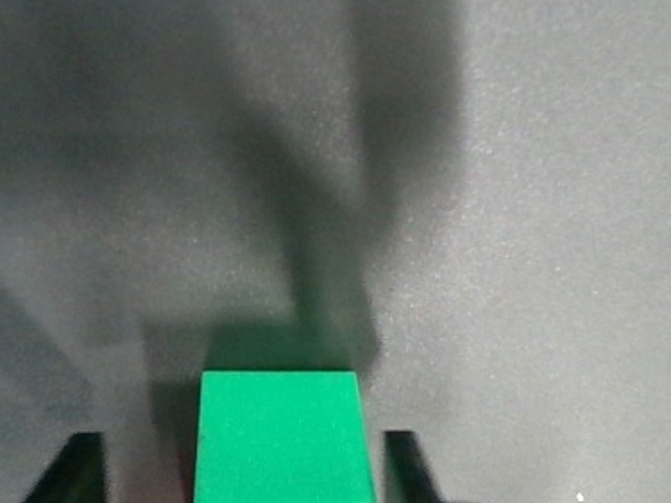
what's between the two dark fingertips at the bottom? a green block
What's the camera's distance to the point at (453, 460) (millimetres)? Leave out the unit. 194
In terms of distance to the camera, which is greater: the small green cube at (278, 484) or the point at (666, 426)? point at (666, 426)
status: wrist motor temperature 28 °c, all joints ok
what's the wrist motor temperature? the wrist motor is at 28 °c.
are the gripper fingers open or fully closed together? open, with a gap between them
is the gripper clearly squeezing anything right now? no, there are gaps beside both fingers
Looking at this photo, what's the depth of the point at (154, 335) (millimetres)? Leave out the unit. 151
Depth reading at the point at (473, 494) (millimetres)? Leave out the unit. 207
